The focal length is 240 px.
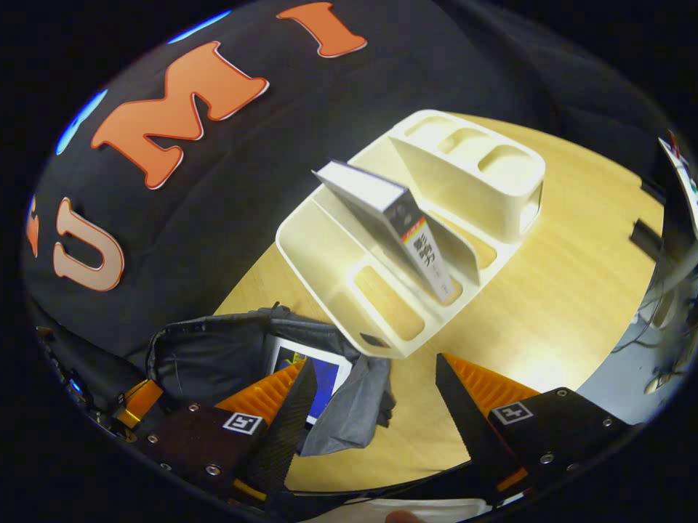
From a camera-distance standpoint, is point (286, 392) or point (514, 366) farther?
point (514, 366)

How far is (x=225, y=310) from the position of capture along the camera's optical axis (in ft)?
2.355

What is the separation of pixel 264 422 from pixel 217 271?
0.687m

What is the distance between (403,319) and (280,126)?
0.536m

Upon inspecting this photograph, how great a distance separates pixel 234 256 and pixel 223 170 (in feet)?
0.978

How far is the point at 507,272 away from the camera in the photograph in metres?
0.301

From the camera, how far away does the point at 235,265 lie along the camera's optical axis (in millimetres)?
668

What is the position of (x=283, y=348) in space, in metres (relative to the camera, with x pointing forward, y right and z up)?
(0.415, -0.130, -0.192)

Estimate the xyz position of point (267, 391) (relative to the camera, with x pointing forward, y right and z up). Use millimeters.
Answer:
(96, -43, -74)

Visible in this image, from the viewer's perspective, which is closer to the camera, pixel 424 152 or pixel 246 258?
pixel 424 152

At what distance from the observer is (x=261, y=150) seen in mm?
466

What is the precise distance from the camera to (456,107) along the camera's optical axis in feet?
1.966

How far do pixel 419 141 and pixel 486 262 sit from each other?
0.241 meters

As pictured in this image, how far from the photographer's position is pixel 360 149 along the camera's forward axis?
1.968 ft

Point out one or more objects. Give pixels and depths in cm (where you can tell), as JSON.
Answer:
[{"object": "cream plastic bookshelf", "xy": [339, 250], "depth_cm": 40.6}, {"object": "blue picture cover", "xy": [322, 369]}]

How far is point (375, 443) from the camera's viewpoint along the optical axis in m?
0.281

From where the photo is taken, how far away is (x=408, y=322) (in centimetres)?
34.2
